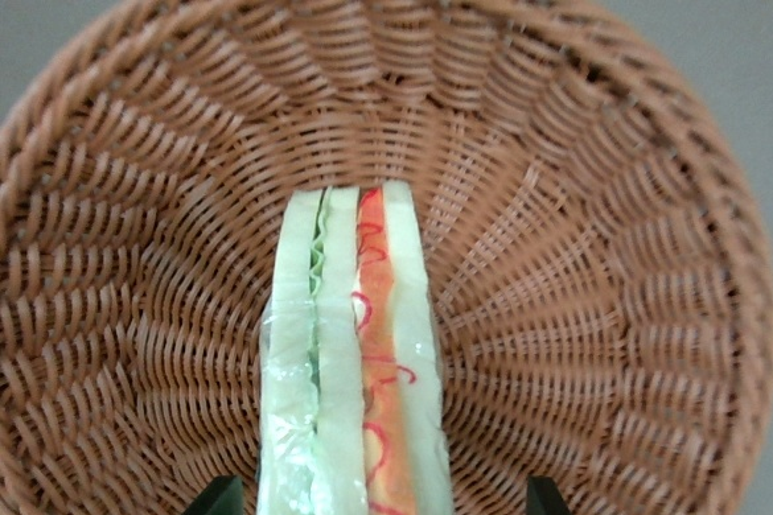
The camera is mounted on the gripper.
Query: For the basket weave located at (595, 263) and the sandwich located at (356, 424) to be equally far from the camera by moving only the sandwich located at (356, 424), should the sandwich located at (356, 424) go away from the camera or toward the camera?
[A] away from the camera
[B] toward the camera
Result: [A]
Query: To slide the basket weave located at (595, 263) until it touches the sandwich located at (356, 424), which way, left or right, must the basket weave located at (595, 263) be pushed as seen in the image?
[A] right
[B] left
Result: [B]
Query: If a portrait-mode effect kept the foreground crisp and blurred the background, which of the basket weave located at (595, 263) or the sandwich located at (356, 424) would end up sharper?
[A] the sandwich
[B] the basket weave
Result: [A]
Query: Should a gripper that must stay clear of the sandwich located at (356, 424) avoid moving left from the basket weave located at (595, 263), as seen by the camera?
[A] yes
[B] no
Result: [A]
